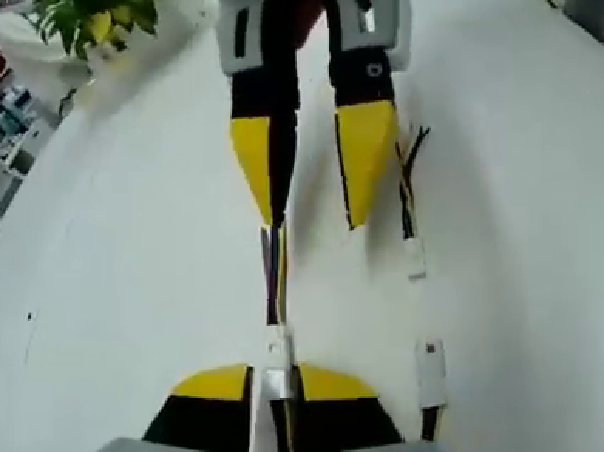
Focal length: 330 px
white JST connector pixel	<275, 347>
pixel <65, 286> observed depth	26.8 cm
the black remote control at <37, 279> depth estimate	not in view
more distant: pixel <521, 209> or pixel <141, 355>	pixel <141, 355>
